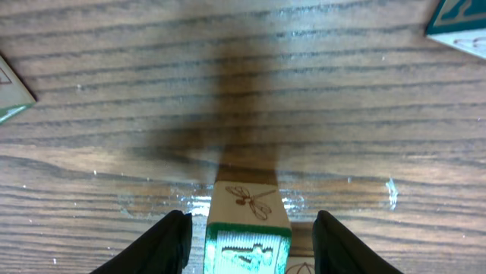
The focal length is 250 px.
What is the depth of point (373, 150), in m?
0.11
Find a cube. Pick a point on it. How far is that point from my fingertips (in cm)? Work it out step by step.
Where the fingertips would meet: pixel (241, 225), depth ~ 9.5 cm
Cube: pixel (248, 232), depth ~ 8.9 cm
Ahead = object depth - fingertip depth = 8.9 - 9.5 = -0.6 cm
Right of the fingertips ~ 0.3 cm
Down from the fingertips ~ 0.1 cm
Straight-line distance = sqrt(ahead**2 + right**2 + down**2) = sqrt((-0.6)**2 + 0.3**2 + 0.1**2) = 0.7 cm
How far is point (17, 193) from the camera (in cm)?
11.6
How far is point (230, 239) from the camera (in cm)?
8.9
